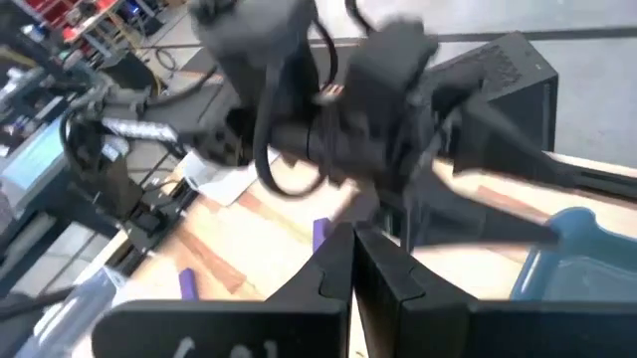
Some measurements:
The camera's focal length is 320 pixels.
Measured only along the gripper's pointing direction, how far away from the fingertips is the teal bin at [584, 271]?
Around 17.4 cm.

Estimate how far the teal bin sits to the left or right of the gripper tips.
25.4 cm right.

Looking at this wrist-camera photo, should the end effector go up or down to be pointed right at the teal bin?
Down.

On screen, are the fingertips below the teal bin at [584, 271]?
No.

